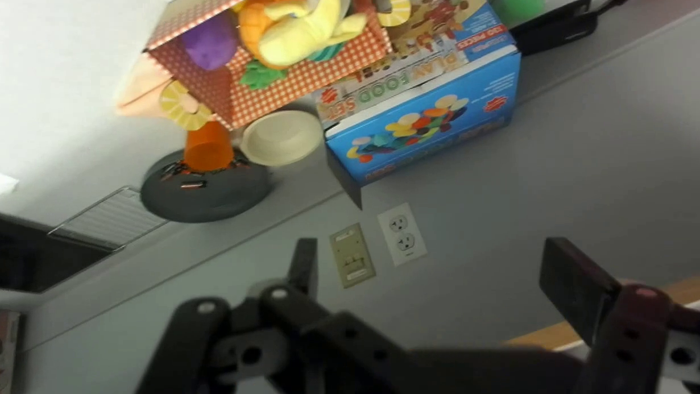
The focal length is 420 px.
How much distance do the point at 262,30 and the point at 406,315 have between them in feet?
1.703

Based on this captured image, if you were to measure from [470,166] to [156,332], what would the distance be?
0.789 meters

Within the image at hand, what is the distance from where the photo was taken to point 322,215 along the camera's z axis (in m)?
0.873

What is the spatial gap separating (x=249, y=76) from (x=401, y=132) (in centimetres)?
23.5

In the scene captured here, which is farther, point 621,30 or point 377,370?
point 621,30

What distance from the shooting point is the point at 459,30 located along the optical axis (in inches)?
23.17

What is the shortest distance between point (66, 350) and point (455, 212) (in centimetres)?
102.5

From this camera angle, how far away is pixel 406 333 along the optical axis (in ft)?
2.408

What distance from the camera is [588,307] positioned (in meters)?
0.129

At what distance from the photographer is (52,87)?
605mm

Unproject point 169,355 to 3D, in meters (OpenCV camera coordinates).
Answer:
(-0.040, 0.035, 0.091)

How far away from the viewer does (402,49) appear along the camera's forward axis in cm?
60.6

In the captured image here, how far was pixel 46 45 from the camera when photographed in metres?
0.554

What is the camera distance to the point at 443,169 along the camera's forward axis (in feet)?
2.595

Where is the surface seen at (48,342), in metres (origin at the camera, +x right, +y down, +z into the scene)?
(-0.791, 0.382, 1.086)

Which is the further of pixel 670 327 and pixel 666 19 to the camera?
pixel 666 19

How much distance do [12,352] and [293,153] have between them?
3.165ft

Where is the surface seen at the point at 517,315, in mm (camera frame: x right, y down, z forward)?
(269, 190, 671)

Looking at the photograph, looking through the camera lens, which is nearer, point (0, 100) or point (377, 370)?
point (377, 370)

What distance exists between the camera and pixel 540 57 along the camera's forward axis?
770 millimetres

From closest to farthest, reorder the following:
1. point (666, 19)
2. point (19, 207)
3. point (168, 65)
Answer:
point (168, 65) < point (666, 19) < point (19, 207)

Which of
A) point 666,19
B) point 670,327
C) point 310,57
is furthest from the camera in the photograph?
point 666,19
